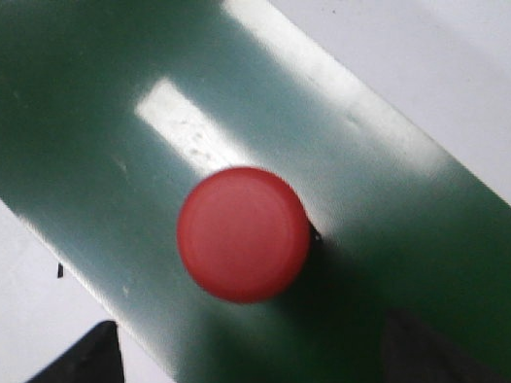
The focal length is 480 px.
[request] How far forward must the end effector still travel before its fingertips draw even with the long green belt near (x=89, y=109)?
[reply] ~12.6 centimetres
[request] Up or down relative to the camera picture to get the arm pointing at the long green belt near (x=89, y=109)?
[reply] Up
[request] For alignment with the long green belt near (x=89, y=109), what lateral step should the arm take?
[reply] 7.6 centimetres left
